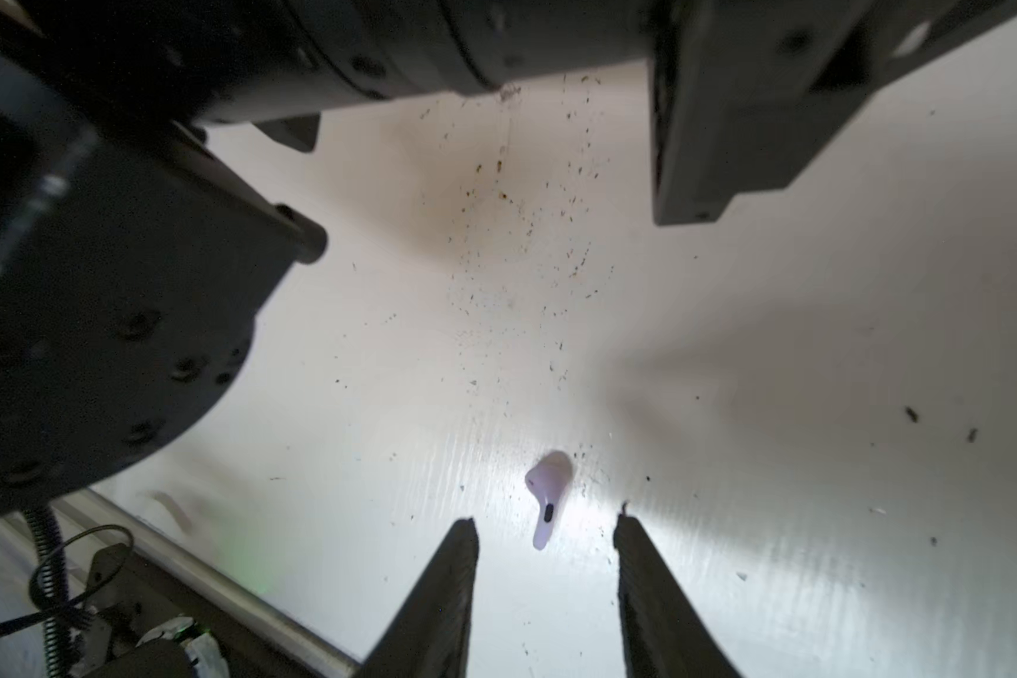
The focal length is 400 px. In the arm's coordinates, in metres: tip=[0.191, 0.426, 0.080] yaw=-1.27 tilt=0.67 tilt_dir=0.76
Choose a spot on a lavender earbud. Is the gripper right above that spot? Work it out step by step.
Lavender earbud: at (548, 478)
Where the gripper would land: (596, 470)
Error right in the picture ≈ -0.017 m
Error up in the picture ≈ -0.002 m
Picture right, in the arm's axes = (cos(yaw), sin(yaw)) = (cos(-1.27), sin(-1.27)) = (0.296, -0.955)
Picture up, in the arm's axes = (-sin(yaw), cos(yaw)) = (0.955, 0.296)
Move = error right * picture right + error up * picture up = -0.017 * (0.296, -0.955) + (-0.002) * (0.955, 0.296) = (-0.007, 0.016) m
Goal = tip + move = (0.191, 0.426) + (-0.007, 0.016) = (0.184, 0.442) m
Distance to move = sqrt((-0.007)^2 + 0.016^2) = 0.017 m
Lined up (within 0.02 m)? 0.017 < 0.02, so yes
